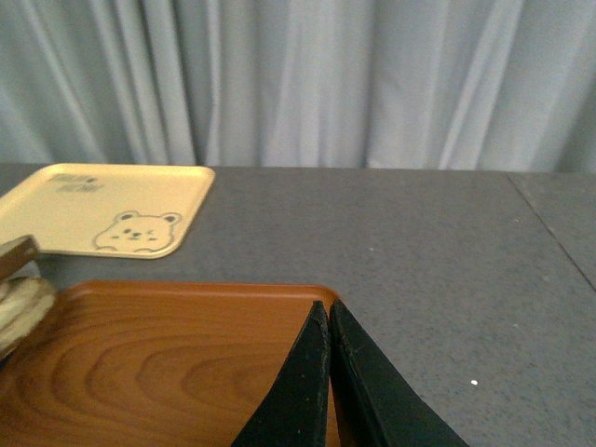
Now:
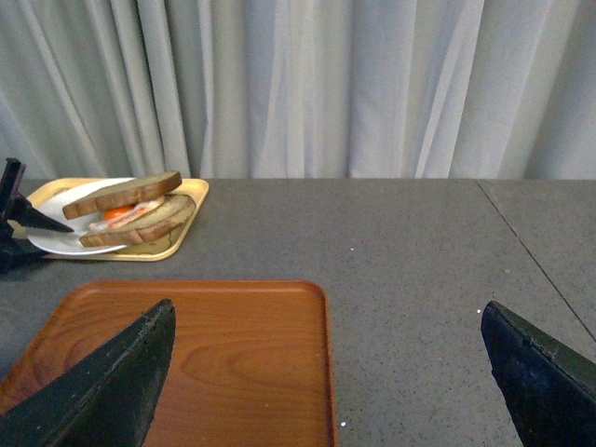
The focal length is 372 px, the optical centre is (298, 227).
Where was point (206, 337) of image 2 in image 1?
[209, 349]
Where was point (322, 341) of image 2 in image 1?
hidden
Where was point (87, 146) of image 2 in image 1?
[85, 130]
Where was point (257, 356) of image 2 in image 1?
[266, 373]
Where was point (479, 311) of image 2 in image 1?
[516, 325]
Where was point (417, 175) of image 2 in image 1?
[441, 166]
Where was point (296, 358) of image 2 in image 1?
hidden
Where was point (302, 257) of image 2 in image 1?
[316, 257]
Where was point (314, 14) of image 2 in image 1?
out of view
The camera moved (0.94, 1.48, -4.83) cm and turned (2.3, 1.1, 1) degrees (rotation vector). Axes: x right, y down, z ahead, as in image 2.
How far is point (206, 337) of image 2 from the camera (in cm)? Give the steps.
Match in image 1: (209, 349)
Lens distortion: small
Without the rotation = (209, 349) rotated by (-2.3, -1.1, -1) degrees = (202, 368)
Shift in y = 368 − 337 = 31 px
Pixels from centre = 368 − 227 = 141 px
Depth = (focal length × move down − pixels from centre × move ahead) ÷ shift = (372 × 1.48 − 141 × (-4.83)) ÷ 31 = (550.56 − (-681.03)) ÷ 31 = 1231.59 ÷ 31 = 39.7 cm
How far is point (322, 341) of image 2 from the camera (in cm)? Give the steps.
Match in image 1: hidden, so can't triangulate
Depth by eye ≈ 38.6 cm
